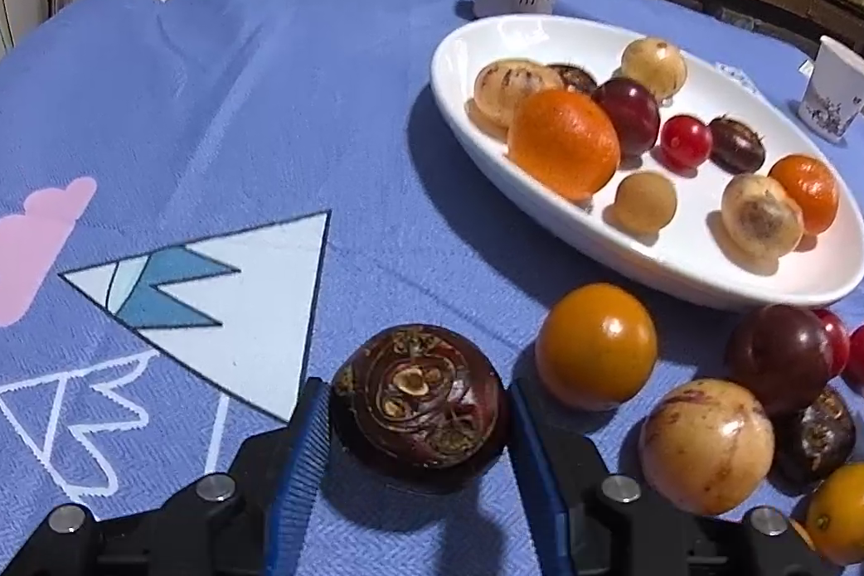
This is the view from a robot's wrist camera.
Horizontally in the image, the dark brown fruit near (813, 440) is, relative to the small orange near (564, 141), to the right.
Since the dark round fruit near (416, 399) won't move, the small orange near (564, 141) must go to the left in the image to meet it.
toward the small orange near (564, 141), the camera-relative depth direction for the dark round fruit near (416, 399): farther
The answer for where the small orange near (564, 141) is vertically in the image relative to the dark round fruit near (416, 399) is up.
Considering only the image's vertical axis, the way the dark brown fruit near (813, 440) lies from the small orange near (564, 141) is down.
